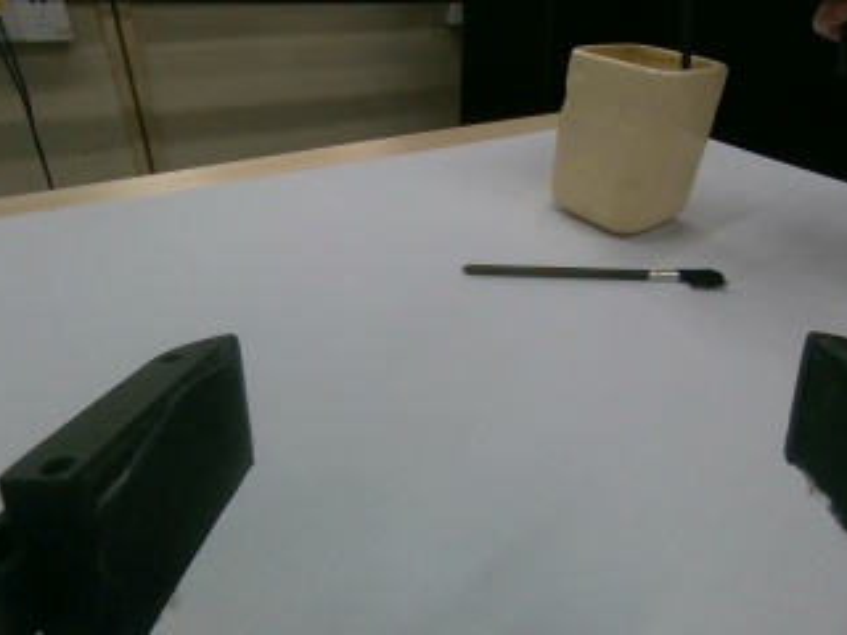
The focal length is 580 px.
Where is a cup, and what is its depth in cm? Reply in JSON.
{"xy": [641, 101], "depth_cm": 34.3}
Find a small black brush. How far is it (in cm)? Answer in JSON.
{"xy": [705, 279], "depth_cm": 34.8}
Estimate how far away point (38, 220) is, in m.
0.35
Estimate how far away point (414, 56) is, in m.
1.68
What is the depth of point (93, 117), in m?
1.24
